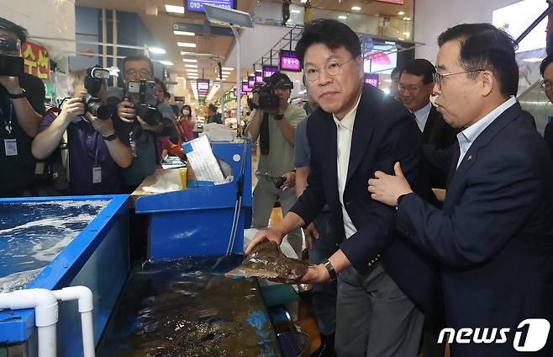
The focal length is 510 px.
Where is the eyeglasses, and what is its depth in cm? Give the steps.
Location: (445, 75)
Edge pixels: (434, 80), (484, 69)
Apparent size = sqrt((484 - 434)^2 + (80 - 69)^2) = 51 px
Physical size: about 13.6 cm
Distance = focal length * physical size / apparent size = 510 * 13.6 / 51 = 136.0 cm
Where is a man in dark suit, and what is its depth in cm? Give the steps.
Location: (360, 219)
Edge pixels: (329, 19), (385, 355)
Apparent size = sqrt((385 - 329)^2 + (355 - 19)^2) = 341 px
Physical size: about 98.2 cm
Distance = focal length * physical size / apparent size = 510 * 98.2 / 341 = 146.9 cm
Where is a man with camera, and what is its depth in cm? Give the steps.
Location: (275, 149)
Edge pixels: (275, 73), (298, 255)
Apparent size = sqrt((298 - 275)^2 + (255 - 73)^2) = 183 px
Physical size: about 107.3 cm
Distance = focal length * physical size / apparent size = 510 * 107.3 / 183 = 299.0 cm
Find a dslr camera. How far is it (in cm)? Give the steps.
Location: (93, 92)
Edge pixels: (94, 66), (98, 118)
Apparent size = sqrt((98 - 94)^2 + (118 - 66)^2) = 52 px
Physical size: about 20.2 cm
Distance = focal length * physical size / apparent size = 510 * 20.2 / 52 = 198.1 cm
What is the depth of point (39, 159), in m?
2.088
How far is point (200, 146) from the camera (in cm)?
190.8
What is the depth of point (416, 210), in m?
1.268
